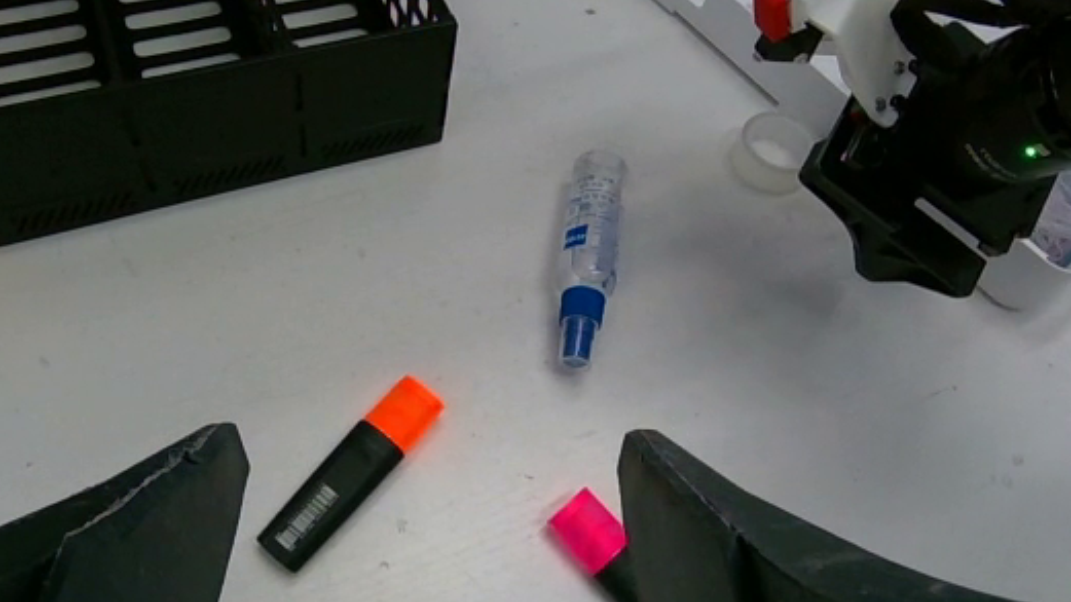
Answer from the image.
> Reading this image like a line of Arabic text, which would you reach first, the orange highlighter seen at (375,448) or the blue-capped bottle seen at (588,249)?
the blue-capped bottle
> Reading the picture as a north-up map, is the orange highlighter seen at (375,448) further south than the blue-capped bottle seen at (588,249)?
yes
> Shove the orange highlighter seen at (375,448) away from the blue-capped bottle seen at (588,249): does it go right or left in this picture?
left
